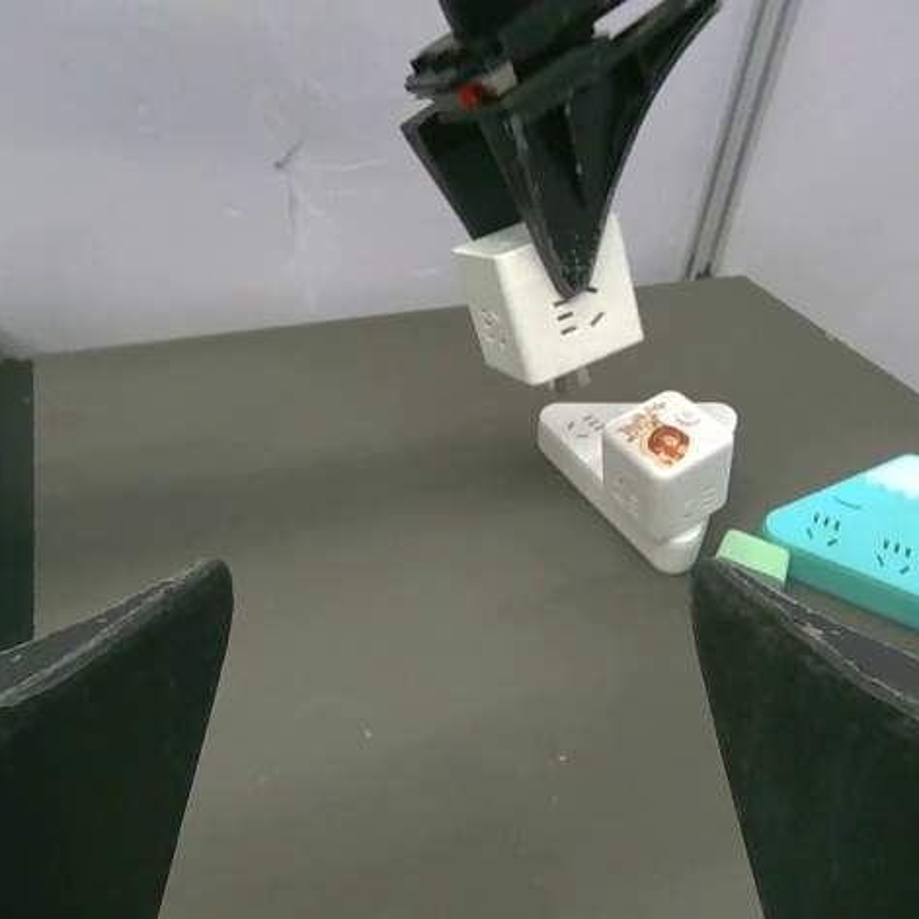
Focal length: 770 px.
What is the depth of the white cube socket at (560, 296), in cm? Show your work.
Real size ≈ 7.4 cm
Edge pixels: (472, 319), (631, 279)
Apparent size = √((631 − 472)² + (319 − 279)²) = 164 px
Distance = focal length × real size ÷ apparent size = 770 × 7.4 ÷ 164 = 34.7 cm
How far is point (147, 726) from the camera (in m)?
0.11
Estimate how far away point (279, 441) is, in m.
0.53
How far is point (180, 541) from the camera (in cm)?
45.1
